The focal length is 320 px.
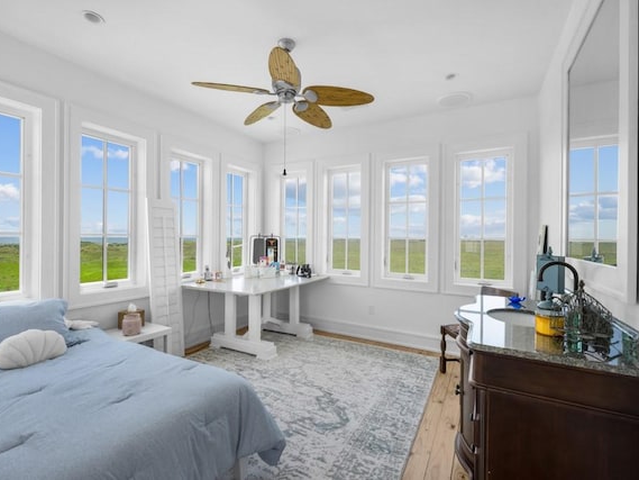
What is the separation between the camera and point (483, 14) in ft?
7.11

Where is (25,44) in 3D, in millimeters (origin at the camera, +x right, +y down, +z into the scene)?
(-2276, -1510, 2485)

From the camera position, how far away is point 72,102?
2.78 m

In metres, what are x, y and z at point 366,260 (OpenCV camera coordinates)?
(0.61, 0.26, 4.24)

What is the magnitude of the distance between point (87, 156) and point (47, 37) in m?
0.98

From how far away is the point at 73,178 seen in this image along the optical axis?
9.16ft

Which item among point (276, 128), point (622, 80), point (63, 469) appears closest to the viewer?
point (63, 469)

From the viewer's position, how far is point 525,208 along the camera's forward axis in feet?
11.0

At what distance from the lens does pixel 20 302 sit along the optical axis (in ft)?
7.49

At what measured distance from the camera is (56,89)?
105 inches

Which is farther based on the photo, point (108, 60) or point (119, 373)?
point (108, 60)

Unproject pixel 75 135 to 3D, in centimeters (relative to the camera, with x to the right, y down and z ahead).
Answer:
(-212, -91, 280)

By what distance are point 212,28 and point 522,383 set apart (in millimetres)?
2810

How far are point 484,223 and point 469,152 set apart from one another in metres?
0.81

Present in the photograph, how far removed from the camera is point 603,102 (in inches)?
58.8

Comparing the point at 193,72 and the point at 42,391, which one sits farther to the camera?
the point at 193,72

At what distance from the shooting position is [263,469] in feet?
6.10

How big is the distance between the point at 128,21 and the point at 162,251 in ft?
6.69

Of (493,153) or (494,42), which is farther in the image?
(493,153)

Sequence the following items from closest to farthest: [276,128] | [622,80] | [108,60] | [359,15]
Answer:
1. [622,80]
2. [359,15]
3. [108,60]
4. [276,128]

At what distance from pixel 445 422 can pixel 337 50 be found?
2.95 metres

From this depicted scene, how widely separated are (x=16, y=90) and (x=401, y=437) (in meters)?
3.75

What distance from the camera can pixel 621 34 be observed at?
1.31m
